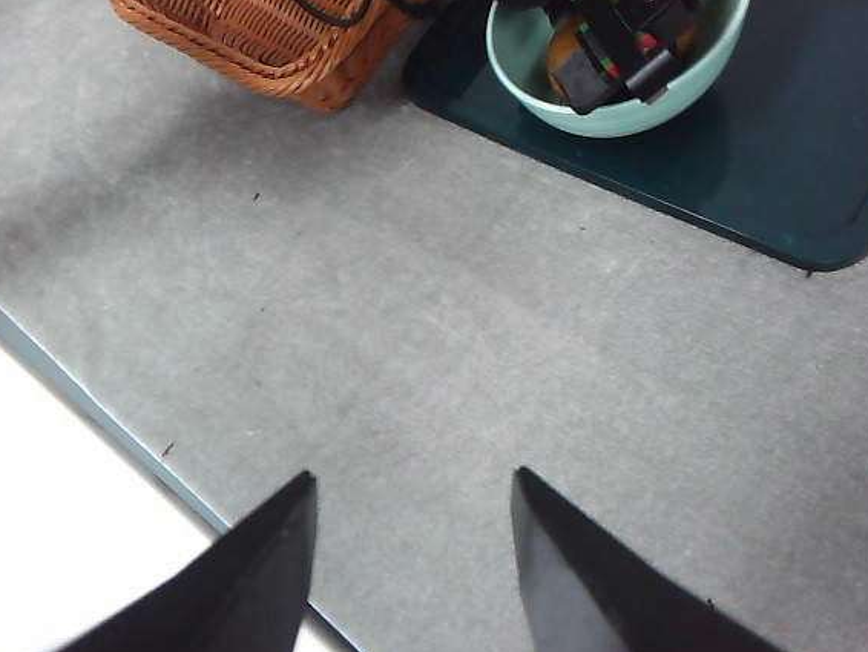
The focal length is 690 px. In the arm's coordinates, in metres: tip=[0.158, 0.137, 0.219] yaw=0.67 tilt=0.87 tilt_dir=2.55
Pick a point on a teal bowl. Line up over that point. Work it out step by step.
Teal bowl: at (519, 36)
Spot straight below the gripper: (565, 590)
Offset right in the image ≈ 0.005 m (measured in the arm's xy plane; from this camera angle, the point appears left of the landing spot)
Offset up in the image ≈ 0.263 m
Image right, in the arm's axes = (cos(yaw), sin(yaw)) = (cos(0.67), sin(0.67)) = (0.784, 0.621)
Image up, in the arm's axes = (-sin(yaw), cos(yaw)) = (-0.621, 0.784)
Move = offset right × image right + offset up × image up = 0.005 × (0.784, 0.621) + 0.263 × (-0.621, 0.784) = (-0.159, 0.209) m
New position = tip + move = (0.158, 0.137) + (-0.159, 0.209) = (-0.001, 0.346) m
Length of the move = √((-0.159)² + 0.209²) = 0.263 m
Lined up to begin with (within 0.02 m)? 0.263 ≥ 0.02, so no
